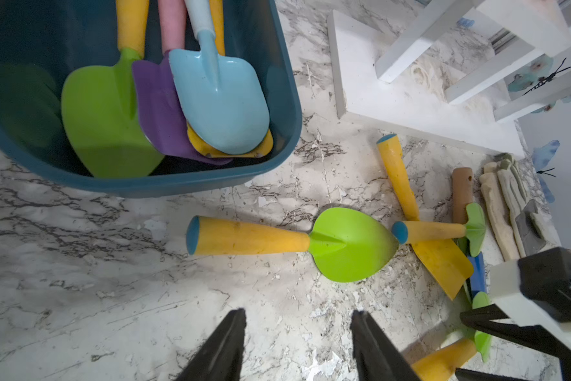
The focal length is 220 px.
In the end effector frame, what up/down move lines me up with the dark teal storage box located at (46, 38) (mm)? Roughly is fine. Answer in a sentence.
I'd say 112 millimetres up.

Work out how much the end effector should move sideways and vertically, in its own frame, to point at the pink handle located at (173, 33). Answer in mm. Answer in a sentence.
The alignment correction needed for the pink handle located at (173, 33) in the gripper frame is 107 millimetres to the left and 122 millimetres up.

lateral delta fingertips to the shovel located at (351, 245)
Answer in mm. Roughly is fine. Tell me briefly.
Best guess: 58 millimetres to the right.

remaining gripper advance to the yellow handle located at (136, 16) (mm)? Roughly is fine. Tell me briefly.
Approximately 156 millimetres.

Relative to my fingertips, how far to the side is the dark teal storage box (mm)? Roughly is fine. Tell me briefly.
Roughly 174 millimetres to the left.

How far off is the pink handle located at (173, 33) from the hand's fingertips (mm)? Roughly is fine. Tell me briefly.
Roughly 230 millimetres.

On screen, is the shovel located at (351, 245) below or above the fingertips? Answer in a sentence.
The shovel located at (351, 245) appears above the fingertips in the 2D image.

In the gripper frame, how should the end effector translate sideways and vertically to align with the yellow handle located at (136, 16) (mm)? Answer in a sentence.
It's 130 millimetres to the left and 131 millimetres up.

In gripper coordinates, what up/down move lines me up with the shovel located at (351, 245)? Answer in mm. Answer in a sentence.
The up/down move of the end effector in its own frame that lines it up with the shovel located at (351, 245) is 61 millimetres down.

